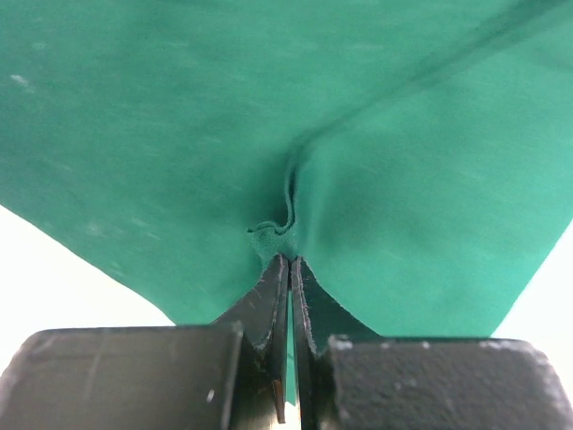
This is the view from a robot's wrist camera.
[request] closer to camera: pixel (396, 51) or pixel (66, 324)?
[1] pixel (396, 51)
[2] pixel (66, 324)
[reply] [1]
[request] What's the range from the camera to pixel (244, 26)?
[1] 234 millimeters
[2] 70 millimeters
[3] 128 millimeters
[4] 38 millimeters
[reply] [3]
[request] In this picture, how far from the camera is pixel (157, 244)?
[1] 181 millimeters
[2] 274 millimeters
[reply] [1]
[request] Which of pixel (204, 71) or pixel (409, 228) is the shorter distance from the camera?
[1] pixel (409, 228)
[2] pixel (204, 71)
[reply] [2]
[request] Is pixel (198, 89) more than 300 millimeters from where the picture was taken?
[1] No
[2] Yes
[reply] [1]
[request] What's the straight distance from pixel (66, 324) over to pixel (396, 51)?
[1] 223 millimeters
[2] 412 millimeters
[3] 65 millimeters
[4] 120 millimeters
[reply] [1]
